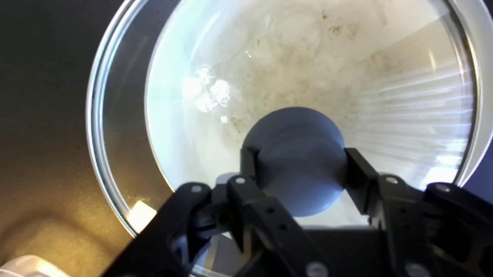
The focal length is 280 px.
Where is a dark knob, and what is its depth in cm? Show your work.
Position in the image: (296, 126)
Endpoints: (279, 109), (320, 211)
Size in the image = sqrt((320 - 279)**2 + (211 - 109)**2) = 110 px
Actual size ~ 6.1 cm
Distance from the camera = focal length * actual size / size in the image = 280 * 6.1 / 110 = 15.5 cm
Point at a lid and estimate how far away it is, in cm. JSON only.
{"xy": [126, 96], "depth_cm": 30.4}
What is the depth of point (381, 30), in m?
0.248
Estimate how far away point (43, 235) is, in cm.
40.1
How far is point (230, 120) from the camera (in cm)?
29.8
